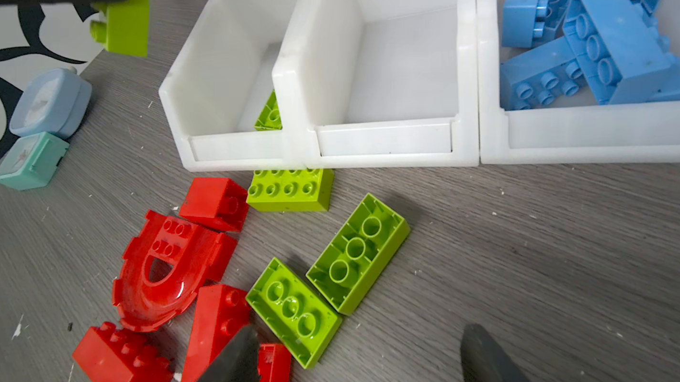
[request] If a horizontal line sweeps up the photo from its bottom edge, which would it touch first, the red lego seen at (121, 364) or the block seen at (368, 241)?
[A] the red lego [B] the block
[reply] [A] the red lego
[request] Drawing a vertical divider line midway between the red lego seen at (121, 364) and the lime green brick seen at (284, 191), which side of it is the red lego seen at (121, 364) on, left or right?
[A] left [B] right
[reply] [A] left
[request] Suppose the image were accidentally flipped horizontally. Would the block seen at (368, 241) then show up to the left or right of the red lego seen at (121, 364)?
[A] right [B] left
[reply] [B] left
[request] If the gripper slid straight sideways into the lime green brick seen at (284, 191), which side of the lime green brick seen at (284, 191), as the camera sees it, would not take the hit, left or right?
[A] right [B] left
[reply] [B] left
